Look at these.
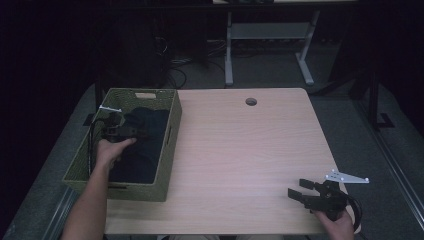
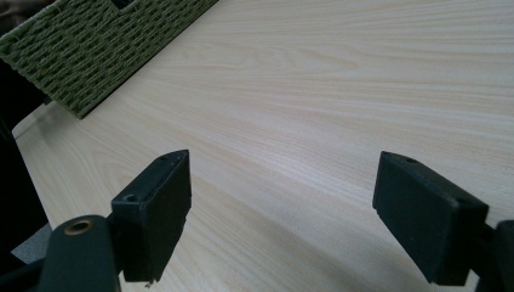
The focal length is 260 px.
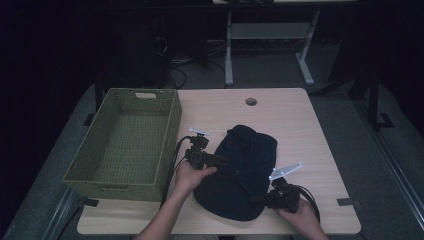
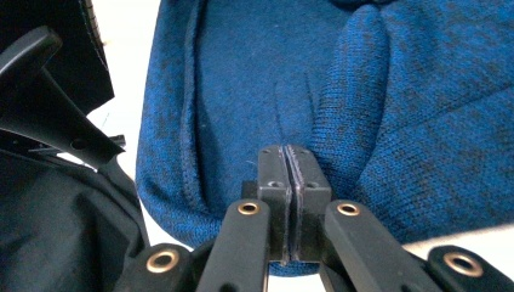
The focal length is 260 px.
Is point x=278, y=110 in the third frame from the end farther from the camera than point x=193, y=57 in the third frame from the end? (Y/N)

N.

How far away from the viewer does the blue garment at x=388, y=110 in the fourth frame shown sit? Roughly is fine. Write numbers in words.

Ten centimetres.

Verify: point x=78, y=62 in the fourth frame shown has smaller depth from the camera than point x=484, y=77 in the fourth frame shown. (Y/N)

N.

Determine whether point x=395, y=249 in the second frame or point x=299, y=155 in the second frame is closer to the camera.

Point x=395, y=249 in the second frame.

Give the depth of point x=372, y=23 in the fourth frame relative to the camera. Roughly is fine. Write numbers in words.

Twelve centimetres.

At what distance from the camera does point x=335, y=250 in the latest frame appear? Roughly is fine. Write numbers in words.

Seven centimetres.

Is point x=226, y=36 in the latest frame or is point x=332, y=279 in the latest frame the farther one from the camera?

Point x=226, y=36 in the latest frame.

